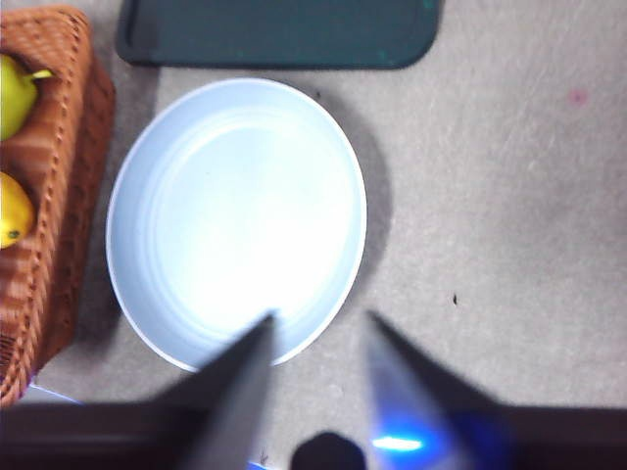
Q: Which direction on screen, down or up, brings the green apple to the lemon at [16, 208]?
A: Down
Q: Hey, the gripper's getting a bit close to the plate at [236, 219] — which way should it scoot sideways to line up?
A: Left
Q: The spot occupied by the plate at [236, 219] is where the lemon at [16, 208] needs to end up; what move in the camera's left/right, up/down and forward/back directions gets it there? Use mm.
A: Right 186 mm; down 11 mm; back 39 mm
